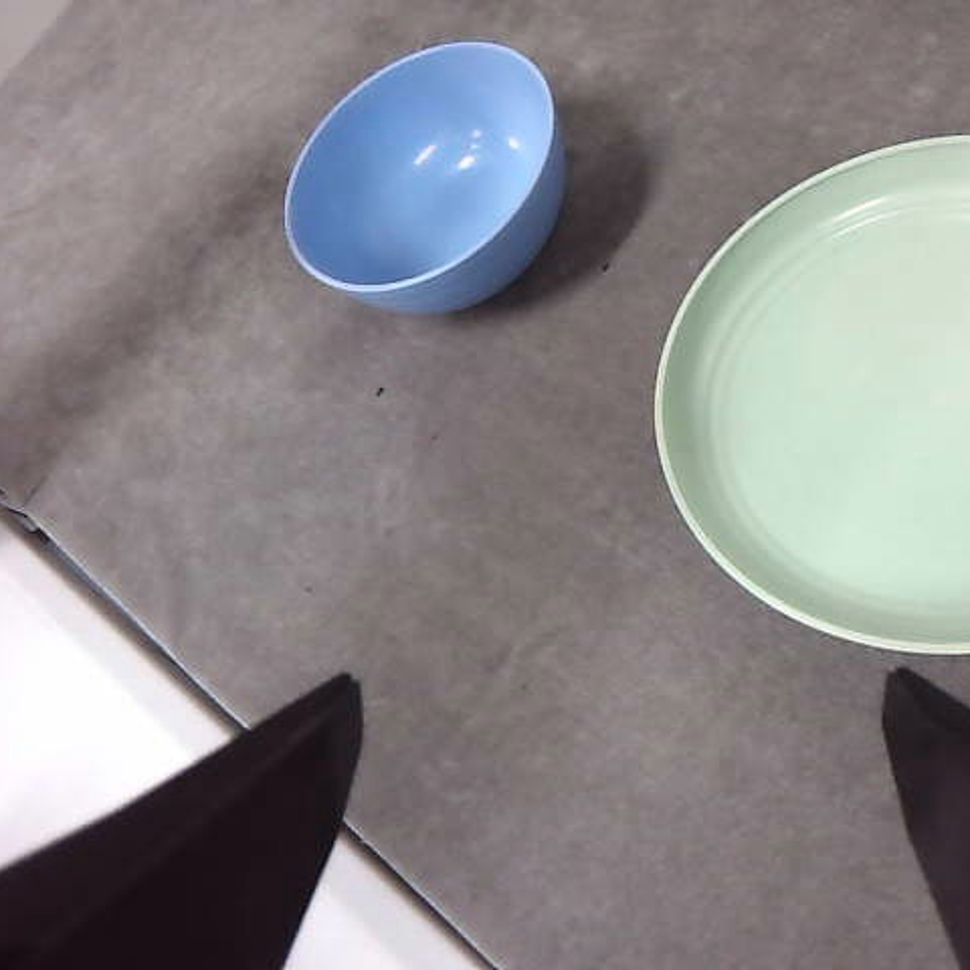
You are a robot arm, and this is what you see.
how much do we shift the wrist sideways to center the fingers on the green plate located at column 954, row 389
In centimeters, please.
right by 12.2 cm
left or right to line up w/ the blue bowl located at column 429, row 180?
left
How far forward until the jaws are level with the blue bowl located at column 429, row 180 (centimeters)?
~39.4 cm
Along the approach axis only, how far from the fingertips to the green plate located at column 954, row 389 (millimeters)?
~221 mm
